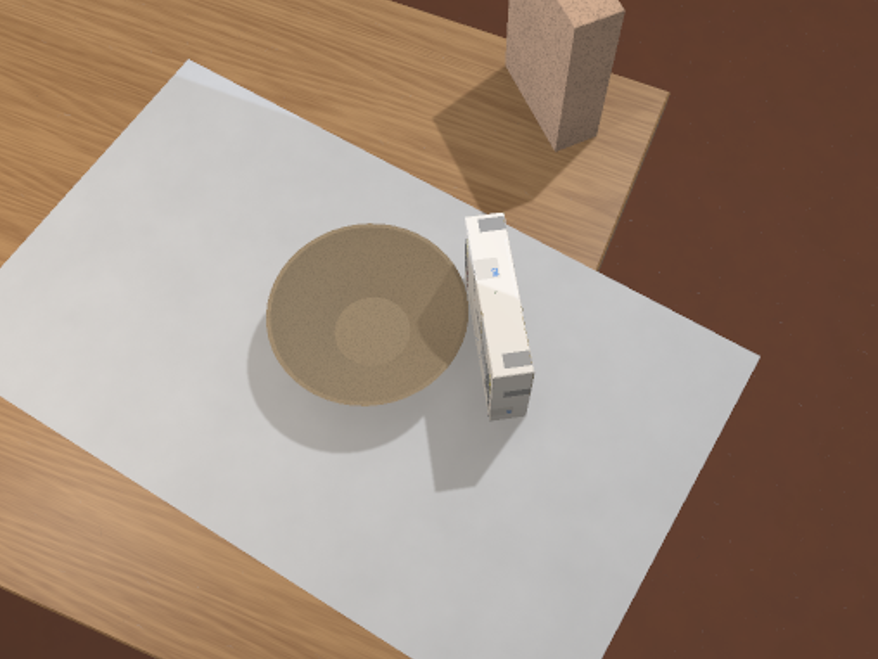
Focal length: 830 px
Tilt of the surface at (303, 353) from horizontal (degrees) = 39
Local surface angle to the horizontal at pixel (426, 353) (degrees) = 38
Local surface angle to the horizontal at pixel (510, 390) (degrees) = 90
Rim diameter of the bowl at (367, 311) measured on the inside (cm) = 16.6
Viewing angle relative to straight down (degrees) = 25
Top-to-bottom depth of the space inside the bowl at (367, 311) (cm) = 4.0
